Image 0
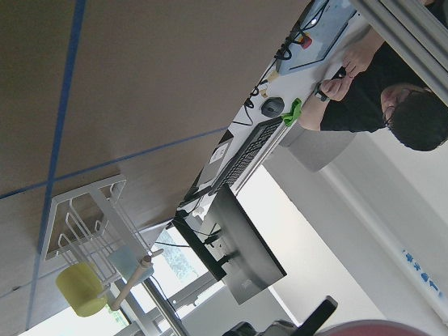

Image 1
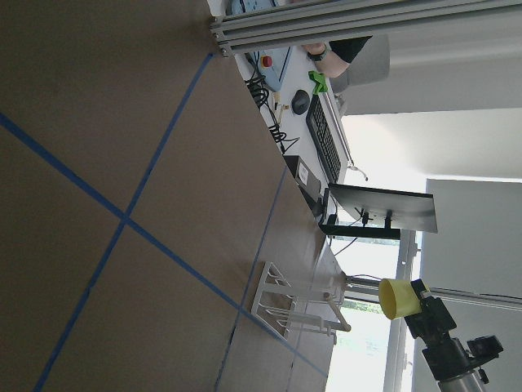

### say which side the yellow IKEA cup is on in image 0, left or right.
left

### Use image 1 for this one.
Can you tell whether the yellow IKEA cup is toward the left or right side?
right

